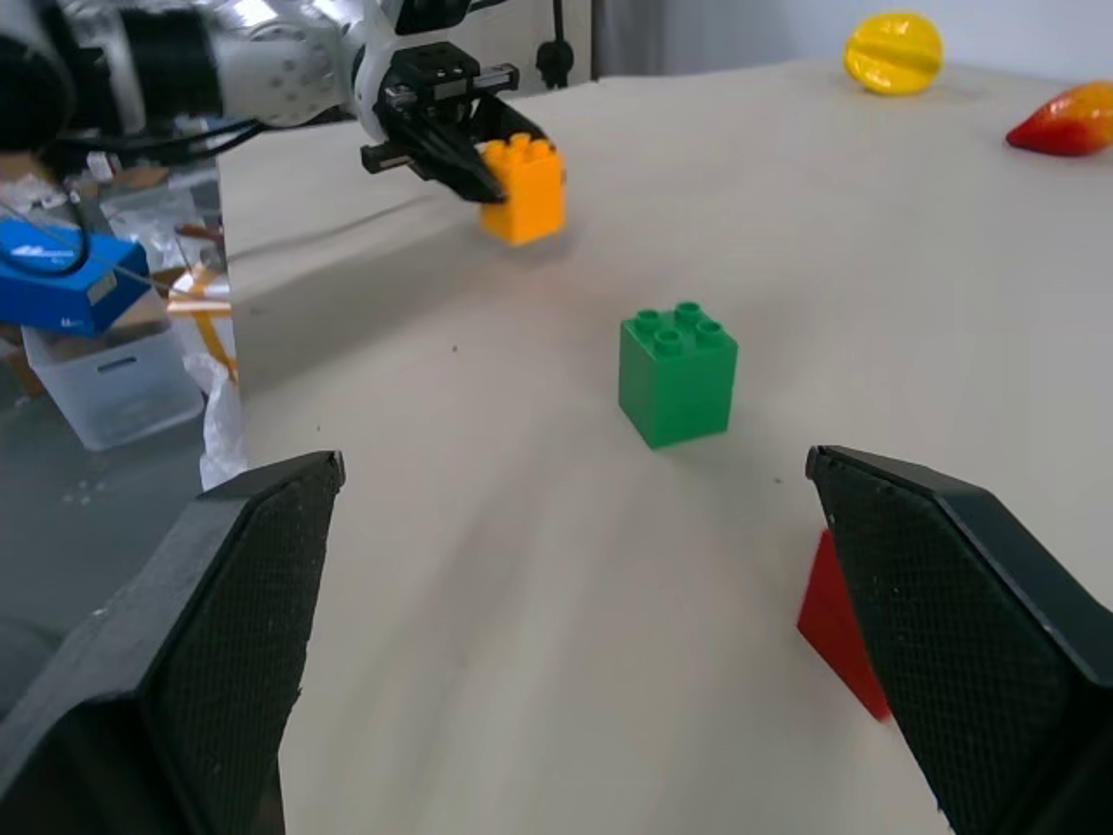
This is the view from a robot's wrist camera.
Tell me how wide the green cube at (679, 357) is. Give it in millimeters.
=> 40
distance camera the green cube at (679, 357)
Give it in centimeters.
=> 22.8
